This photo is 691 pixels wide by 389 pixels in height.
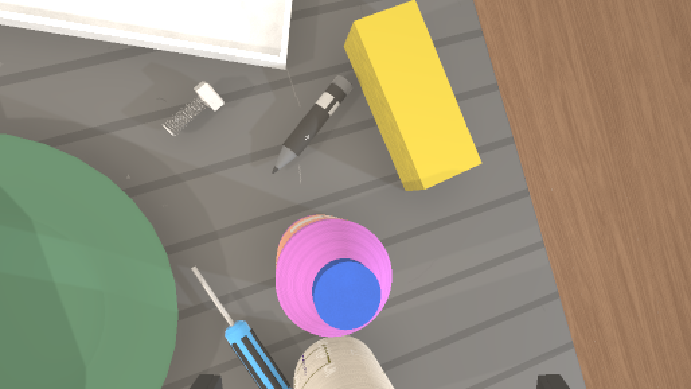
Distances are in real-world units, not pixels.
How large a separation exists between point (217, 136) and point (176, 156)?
0.105ft

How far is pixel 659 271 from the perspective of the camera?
3.949 feet

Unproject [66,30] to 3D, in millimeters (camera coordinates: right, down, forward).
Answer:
(-187, -111, 303)

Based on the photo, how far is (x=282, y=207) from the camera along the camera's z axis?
0.332 m

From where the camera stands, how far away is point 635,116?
1200mm

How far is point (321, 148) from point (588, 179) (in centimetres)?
110.0

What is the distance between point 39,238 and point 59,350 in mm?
78

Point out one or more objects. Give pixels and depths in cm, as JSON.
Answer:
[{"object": "plate", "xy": [49, 298], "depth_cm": 30.4}, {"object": "bottle", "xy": [338, 281], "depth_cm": 18.7}, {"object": "marker", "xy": [313, 121], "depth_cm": 32.2}, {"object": "block", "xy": [410, 97], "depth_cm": 29.9}, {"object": "screwdriver", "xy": [252, 353], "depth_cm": 30.9}, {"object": "bolt", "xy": [195, 108], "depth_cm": 31.2}]

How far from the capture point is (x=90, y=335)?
1.008 feet

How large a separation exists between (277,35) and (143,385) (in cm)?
26.7

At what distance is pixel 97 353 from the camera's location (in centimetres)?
30.7

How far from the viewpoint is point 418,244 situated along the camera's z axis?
34.7cm

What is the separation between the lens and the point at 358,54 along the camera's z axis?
31.5 cm

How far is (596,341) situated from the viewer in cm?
116.8

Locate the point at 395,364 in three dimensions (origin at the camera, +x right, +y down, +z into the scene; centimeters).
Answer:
(4.2, 13.8, 34.3)
